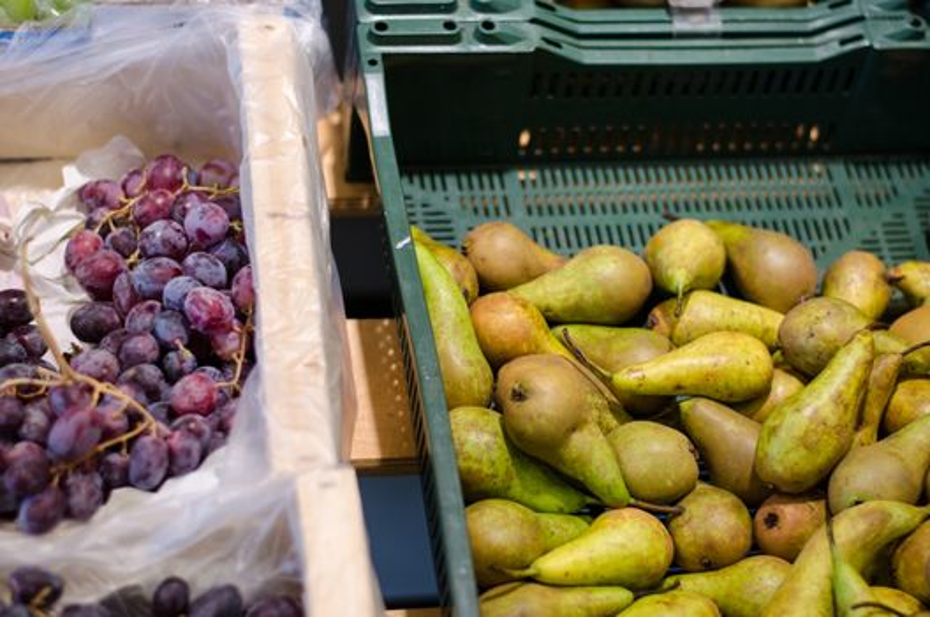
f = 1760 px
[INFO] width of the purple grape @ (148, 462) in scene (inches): 0.8
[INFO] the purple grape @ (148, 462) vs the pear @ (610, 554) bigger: pear
